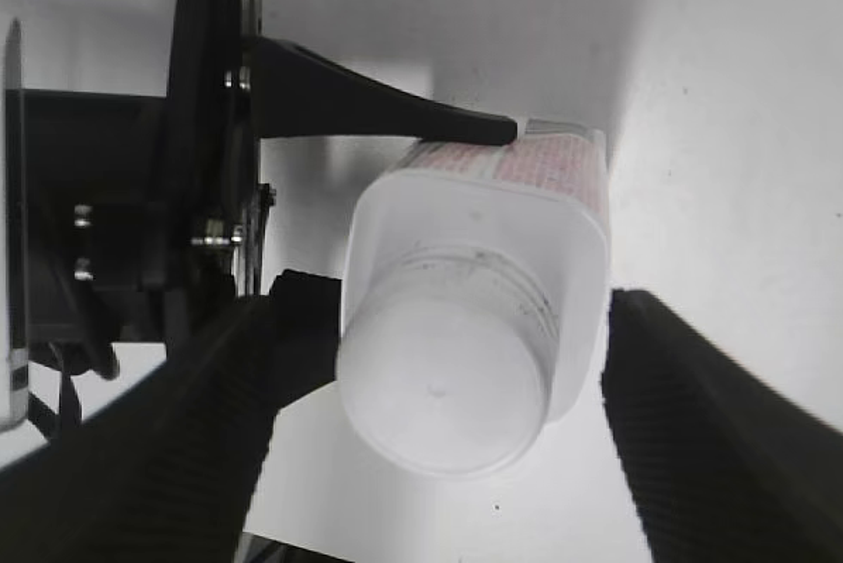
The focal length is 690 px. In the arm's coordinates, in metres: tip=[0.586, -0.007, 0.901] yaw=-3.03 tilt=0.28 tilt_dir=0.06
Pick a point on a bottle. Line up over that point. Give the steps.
Bottle: at (475, 284)
Where the gripper would land: (442, 343)
Gap right in the image ~ 0.005 m
Gap up in the image ~ 0.009 m
Image right, in the arm's axes = (cos(yaw), sin(yaw)) = (cos(-3.03), sin(-3.03)) = (-0.994, -0.111)
Image up, in the arm's axes = (-sin(yaw), cos(yaw)) = (0.111, -0.994)
Move = gap right * image right + gap up * image up = 0.005 * (-0.994, -0.111) + 0.009 * (0.111, -0.994) = (-0.004, -0.010) m
Goal = tip + move = (0.586, -0.007) + (-0.004, -0.010) = (0.582, -0.017) m
Length of the move = sqrt((-0.004)**2 + (-0.010)**2) = 0.011 m
Lined up already (within 0.02 m)? 0.011 < 0.02, so yes
